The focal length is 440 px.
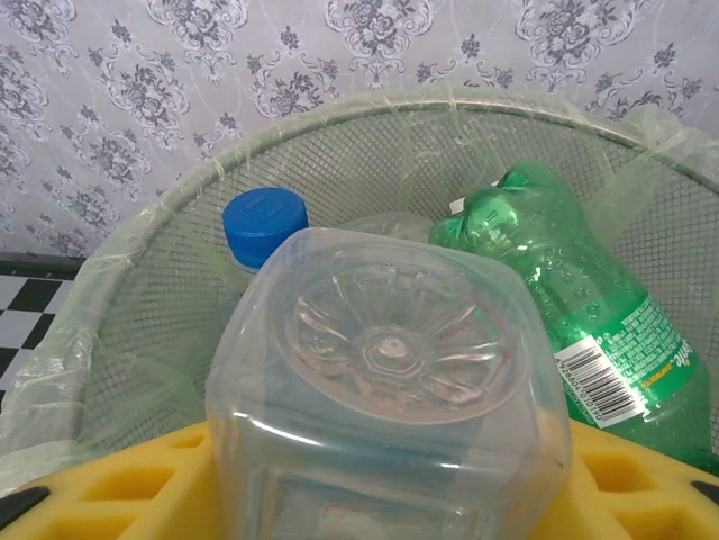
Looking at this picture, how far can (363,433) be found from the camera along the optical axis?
0.061 metres

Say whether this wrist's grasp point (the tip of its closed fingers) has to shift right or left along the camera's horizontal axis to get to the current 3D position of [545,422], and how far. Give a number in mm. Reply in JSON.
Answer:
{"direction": "right", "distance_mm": 28}

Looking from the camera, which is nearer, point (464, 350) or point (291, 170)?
point (464, 350)

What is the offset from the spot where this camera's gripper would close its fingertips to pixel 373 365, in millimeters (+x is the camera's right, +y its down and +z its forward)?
(1, -19, -19)

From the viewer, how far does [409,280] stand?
0.292 feet

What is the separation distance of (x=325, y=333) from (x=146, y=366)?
10.9 cm

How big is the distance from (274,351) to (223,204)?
0.132 metres

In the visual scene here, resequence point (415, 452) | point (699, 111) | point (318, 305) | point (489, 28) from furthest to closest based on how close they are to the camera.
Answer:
point (699, 111), point (489, 28), point (318, 305), point (415, 452)

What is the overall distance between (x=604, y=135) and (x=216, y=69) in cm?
25.1

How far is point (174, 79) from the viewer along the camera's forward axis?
0.316 m

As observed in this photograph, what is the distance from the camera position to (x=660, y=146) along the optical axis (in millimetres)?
185

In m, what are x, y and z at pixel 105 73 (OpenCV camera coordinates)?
(-0.188, -0.144, 0.319)

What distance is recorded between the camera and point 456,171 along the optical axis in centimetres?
23.5

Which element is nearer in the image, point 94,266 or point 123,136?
point 94,266

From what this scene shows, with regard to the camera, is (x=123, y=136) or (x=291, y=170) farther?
(x=123, y=136)

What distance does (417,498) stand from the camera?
62 millimetres

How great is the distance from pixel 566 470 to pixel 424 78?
0.916 ft

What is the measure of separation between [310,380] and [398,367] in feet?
0.051

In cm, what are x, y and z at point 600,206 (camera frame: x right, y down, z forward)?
(11.7, -3.1, 21.2)

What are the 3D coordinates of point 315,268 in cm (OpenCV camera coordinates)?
(-0.9, 0.0, 8.9)

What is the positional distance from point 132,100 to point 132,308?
249 millimetres

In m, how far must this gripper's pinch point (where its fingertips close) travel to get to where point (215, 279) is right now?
0.122

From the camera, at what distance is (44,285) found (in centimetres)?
45.3

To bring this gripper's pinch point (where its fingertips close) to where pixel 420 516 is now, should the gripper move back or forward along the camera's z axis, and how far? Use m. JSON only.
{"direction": "back", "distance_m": 0.030}

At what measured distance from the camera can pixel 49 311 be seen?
0.433m

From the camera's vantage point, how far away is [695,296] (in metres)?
0.193

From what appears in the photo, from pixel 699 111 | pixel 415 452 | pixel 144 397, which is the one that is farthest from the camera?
pixel 699 111
